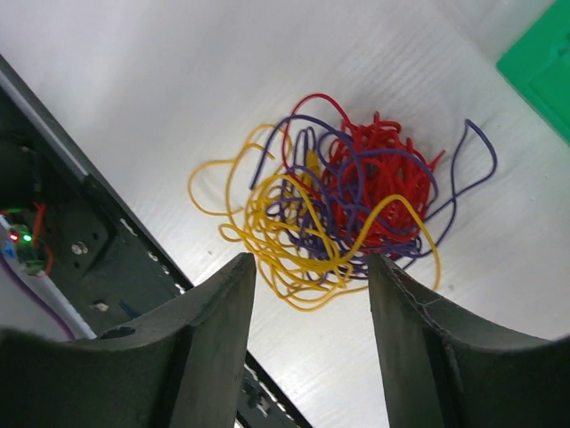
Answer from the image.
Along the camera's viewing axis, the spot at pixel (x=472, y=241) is 20.3 centimetres out.
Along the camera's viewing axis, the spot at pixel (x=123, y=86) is 28.6 centimetres out.
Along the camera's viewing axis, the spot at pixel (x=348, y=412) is 26.5 centimetres out.
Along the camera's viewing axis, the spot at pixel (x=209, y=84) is 25.4 centimetres out.
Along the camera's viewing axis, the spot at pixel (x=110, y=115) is 29.8 centimetres out.
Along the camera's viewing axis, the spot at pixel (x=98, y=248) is 32.2 centimetres out.
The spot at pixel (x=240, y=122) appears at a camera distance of 25.0 centimetres.
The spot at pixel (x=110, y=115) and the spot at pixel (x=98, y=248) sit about 10.6 centimetres from each other.
